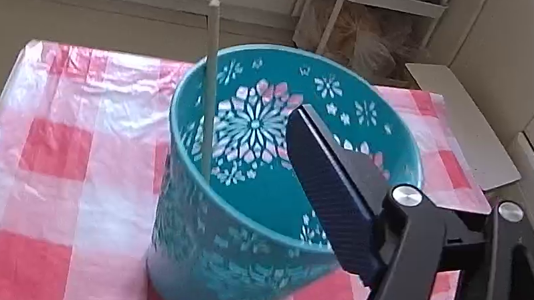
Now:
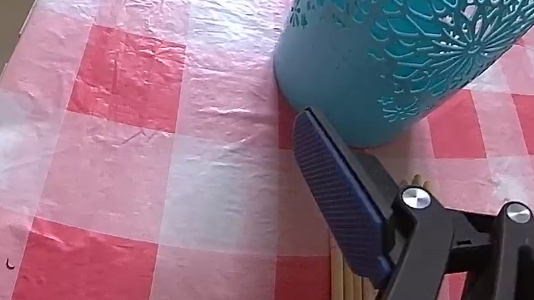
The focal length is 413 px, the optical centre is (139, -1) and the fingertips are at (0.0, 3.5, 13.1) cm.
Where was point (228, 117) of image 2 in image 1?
out of view
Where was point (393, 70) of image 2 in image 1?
[216, 294]
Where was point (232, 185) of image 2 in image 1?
out of view
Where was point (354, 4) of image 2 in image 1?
[179, 255]
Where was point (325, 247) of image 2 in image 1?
out of view
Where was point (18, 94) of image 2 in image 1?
out of view
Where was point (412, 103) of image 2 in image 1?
out of view
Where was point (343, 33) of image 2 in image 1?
[177, 266]
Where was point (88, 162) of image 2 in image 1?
out of view
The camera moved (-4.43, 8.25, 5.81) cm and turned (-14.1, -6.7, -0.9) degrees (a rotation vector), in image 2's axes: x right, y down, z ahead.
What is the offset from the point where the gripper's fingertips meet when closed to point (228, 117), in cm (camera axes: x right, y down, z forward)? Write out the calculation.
Same point in image 1: out of view, so can't triangulate
Estimated depth ~ 20.5 cm
Right of the camera ~ 4.6 cm
Down from the camera ~ 6.1 cm
Offset = (right, down, depth) - fingertips = (4.6, 6.1, 20.5) - (0.0, 3.5, 13.1) = (4.6, 2.6, 7.4) cm
If I closed now, would that point be between the fingertips? no
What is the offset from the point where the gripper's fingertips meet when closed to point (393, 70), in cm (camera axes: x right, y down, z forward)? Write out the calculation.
Same point in image 1: (216, 294)
Lens distortion: too large to triangulate
Estimated depth ~ 14.6 cm
Right of the camera ~ 10.5 cm
Down from the camera ~ 3.0 cm
Offset = (right, down, depth) - fingertips = (10.5, 3.0, 14.6) - (0.0, 3.5, 13.1) = (10.5, -0.5, 1.5) cm
If I closed now, would that point be between the fingertips? no
